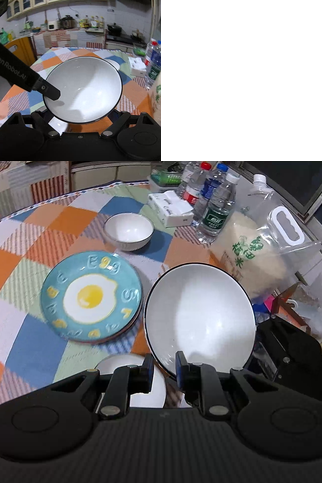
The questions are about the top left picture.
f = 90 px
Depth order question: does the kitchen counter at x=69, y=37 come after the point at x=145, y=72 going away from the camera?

yes

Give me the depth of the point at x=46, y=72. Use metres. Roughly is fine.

roughly 0.51 m

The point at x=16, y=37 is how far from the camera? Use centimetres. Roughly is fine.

roughly 192 cm

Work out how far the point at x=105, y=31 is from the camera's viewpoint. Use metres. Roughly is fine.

roughly 1.30 m

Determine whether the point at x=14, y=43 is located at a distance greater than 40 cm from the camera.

yes

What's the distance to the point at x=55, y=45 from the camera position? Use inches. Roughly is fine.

roughly 61 in

